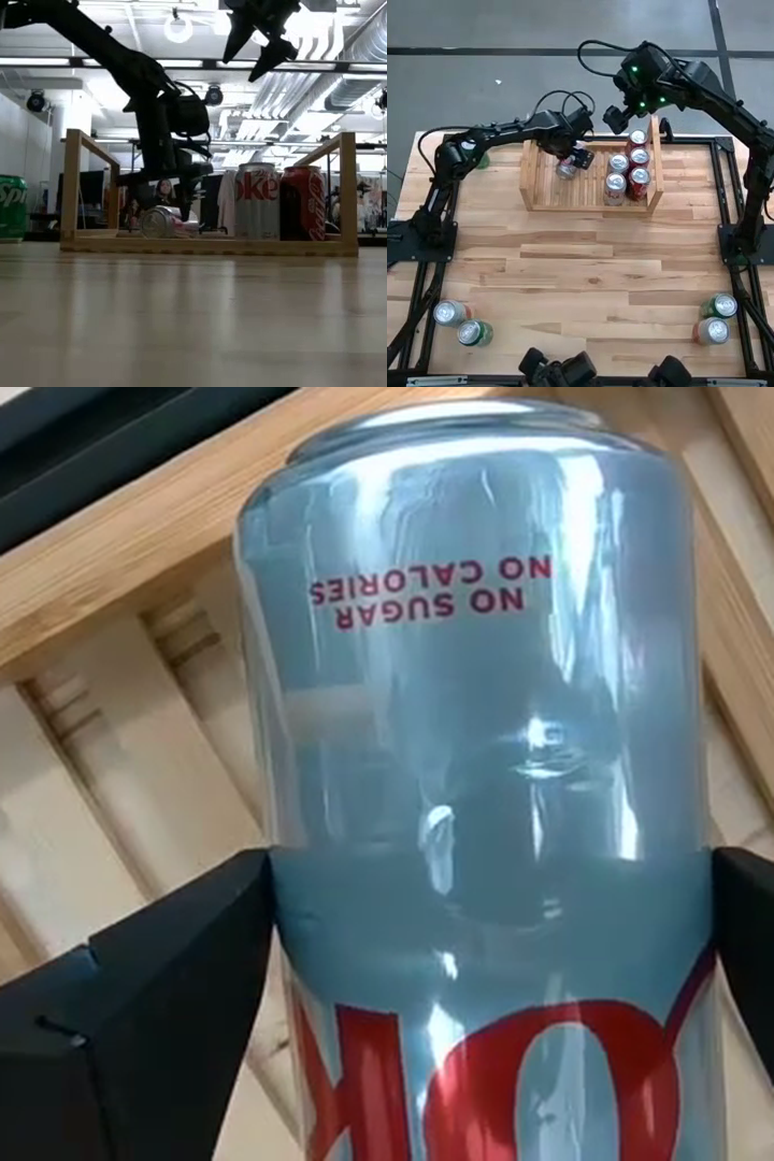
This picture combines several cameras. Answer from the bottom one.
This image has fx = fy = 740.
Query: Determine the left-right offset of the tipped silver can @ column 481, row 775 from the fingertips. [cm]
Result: Left by 0.4 centimetres.
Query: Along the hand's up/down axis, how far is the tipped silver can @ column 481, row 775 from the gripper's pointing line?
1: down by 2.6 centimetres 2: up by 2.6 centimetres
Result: 2
